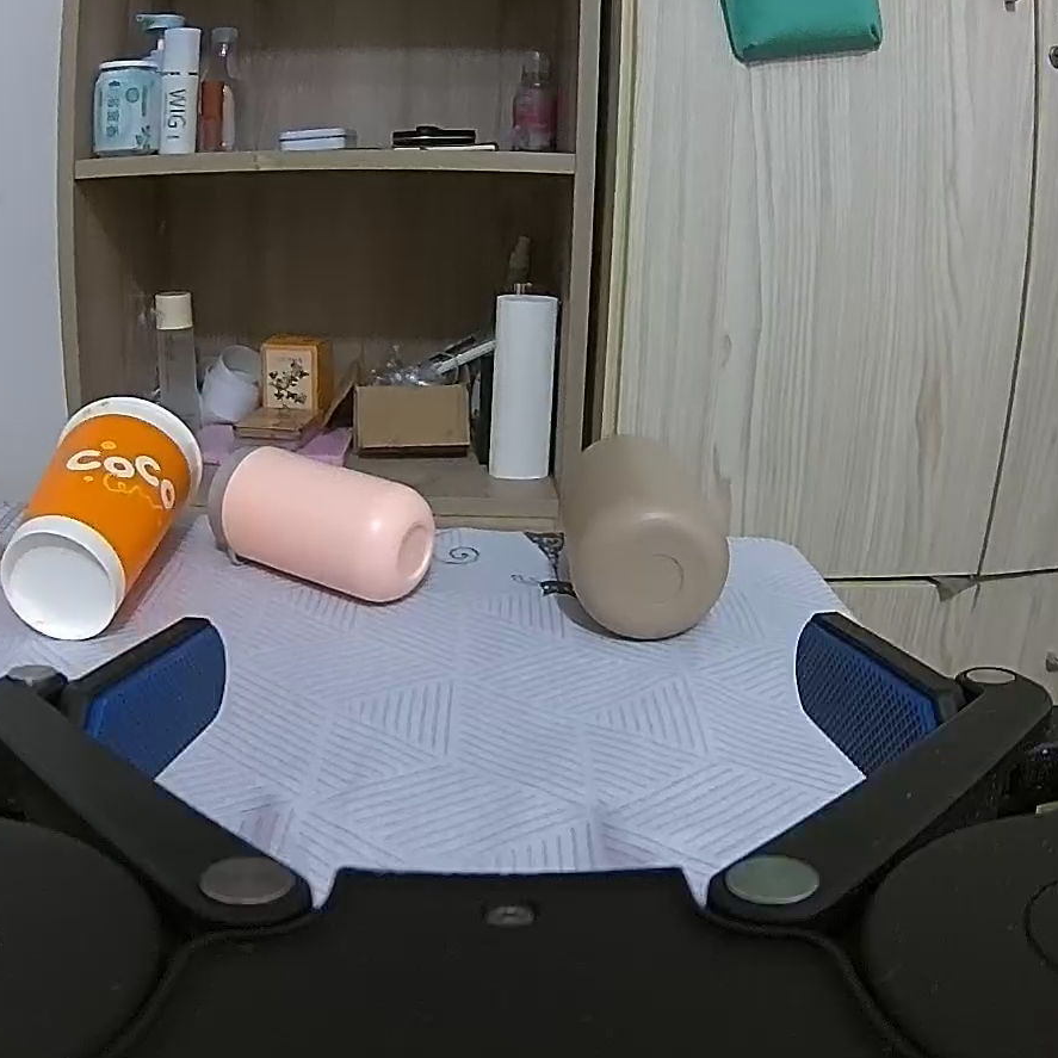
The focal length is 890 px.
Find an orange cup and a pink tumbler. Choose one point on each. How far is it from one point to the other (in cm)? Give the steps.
Orange cup: at (124, 471), depth ≈ 43.0 cm
Pink tumbler: at (350, 531), depth ≈ 43.8 cm
Gap in the image plane ≈ 12.3 cm
Depth gap = 43.8 − 43.0 = 0.8 cm
Distance = √(gap in the image plane² + depth gap²) = √(12.3² + 0.8²) = 12.3 cm
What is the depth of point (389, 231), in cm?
105.6
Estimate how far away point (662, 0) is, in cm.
66.8
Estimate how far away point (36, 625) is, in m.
0.382
